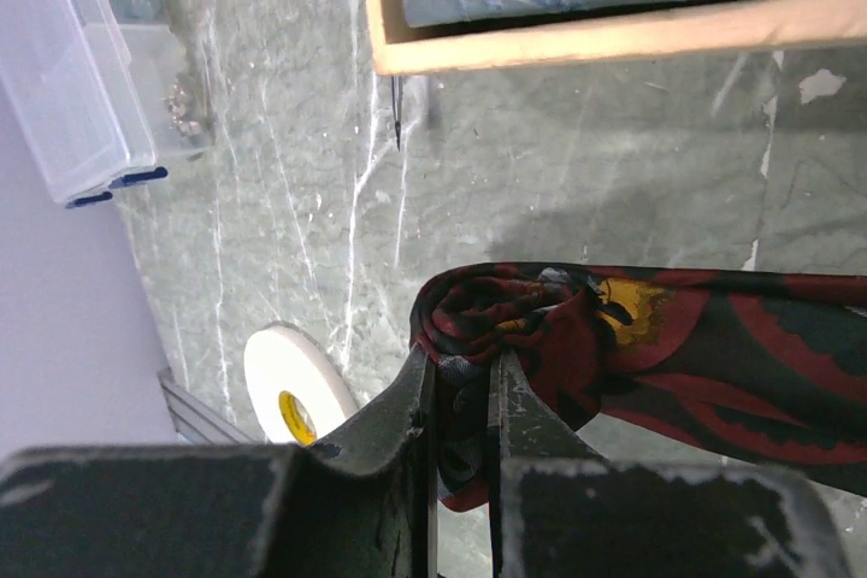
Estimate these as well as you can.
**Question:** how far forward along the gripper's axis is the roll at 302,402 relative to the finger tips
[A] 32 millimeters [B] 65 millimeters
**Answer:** B

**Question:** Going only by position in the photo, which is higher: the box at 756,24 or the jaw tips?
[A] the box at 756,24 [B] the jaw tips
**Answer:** A

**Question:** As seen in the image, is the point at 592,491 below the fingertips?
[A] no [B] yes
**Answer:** B

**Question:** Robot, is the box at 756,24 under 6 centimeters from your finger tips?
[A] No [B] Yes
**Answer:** A

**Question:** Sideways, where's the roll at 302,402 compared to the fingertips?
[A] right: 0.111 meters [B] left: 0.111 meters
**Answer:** B

